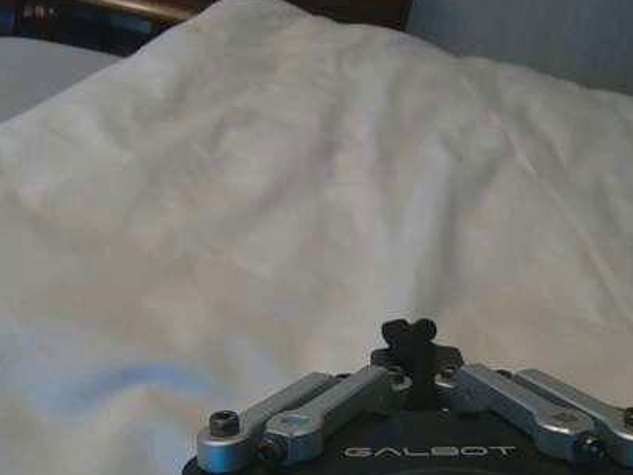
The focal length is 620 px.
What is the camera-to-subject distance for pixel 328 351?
317 millimetres

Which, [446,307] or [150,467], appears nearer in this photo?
[150,467]

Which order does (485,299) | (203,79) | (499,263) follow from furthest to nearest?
(203,79) → (499,263) → (485,299)

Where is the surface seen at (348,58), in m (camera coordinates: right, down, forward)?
(0.055, -0.298, 1.023)

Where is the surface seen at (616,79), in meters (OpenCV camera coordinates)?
(1.729, -0.913, 3.387)

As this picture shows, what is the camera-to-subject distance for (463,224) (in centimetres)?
48.2

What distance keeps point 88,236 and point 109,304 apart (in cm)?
7.1

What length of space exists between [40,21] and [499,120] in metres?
2.18

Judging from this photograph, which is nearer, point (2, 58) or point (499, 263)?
point (499, 263)

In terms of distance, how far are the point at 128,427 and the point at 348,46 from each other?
982 mm

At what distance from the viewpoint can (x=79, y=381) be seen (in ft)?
0.82

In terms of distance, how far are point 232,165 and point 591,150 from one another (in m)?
0.55

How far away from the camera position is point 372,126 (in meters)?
0.69

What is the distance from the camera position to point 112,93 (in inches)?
21.57

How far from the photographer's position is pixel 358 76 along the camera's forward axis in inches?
35.47

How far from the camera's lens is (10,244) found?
0.32 meters

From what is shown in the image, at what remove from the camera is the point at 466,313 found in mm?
367

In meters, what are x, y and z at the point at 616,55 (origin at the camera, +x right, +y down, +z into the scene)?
(1.704, -1.035, 3.333)

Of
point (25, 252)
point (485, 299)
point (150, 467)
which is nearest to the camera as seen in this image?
point (150, 467)

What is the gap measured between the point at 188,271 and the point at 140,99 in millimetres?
257

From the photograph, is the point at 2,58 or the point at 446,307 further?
the point at 2,58

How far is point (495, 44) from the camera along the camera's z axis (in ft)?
10.96

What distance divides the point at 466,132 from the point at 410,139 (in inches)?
4.26
